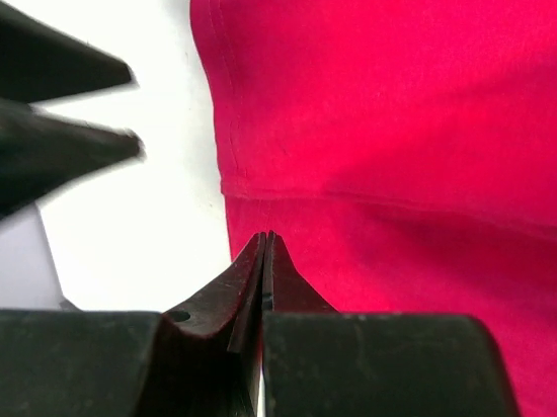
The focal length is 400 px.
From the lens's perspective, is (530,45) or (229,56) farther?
(229,56)

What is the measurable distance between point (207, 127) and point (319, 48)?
91 mm

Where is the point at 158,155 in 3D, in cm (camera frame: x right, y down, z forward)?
(-8.0, -3.5, 26.4)

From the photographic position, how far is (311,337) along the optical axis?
0.108ft

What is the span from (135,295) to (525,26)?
0.350 metres

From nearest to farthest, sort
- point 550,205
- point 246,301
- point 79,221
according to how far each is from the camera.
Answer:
point 246,301
point 550,205
point 79,221

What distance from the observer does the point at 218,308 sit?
82 millimetres

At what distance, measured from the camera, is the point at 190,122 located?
0.230m

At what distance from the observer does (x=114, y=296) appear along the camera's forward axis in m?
0.400

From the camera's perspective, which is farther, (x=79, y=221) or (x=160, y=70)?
(x=79, y=221)

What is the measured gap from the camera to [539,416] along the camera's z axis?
142 millimetres

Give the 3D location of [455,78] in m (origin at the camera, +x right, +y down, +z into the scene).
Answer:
(0.055, -0.041, 0.122)

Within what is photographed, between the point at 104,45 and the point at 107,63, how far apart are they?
11.8cm

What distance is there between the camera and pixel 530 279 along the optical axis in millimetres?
128

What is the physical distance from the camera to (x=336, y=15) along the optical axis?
0.473 ft

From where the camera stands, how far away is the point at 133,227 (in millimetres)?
324

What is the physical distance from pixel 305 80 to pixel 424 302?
101mm

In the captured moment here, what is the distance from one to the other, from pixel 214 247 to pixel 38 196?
119 millimetres

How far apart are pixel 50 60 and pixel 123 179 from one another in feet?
0.515

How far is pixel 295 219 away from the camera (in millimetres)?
192

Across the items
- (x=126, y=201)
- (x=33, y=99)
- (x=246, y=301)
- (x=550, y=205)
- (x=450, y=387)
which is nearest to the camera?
(x=450, y=387)

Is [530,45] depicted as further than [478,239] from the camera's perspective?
No

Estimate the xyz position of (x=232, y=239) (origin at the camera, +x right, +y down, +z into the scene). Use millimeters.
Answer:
(-27, 18, 235)
